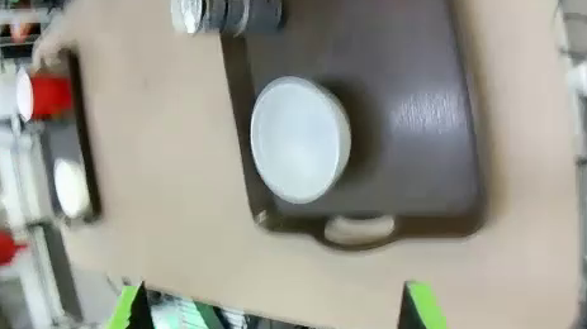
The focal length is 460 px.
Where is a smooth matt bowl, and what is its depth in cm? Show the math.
Pixel: (298, 128)
Opposite edges: (300, 79), (300, 203)
Size in the image = 203 − 79 = 124 px
Real size ≈ 12.1 cm
Distance from the camera = focal length × real size / size in the image = 460 × 12.1 / 124 = 44.9 cm
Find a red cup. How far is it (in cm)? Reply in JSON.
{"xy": [42, 91], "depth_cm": 89.5}
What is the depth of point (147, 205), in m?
0.79
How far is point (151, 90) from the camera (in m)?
0.72
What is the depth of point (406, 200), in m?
0.43
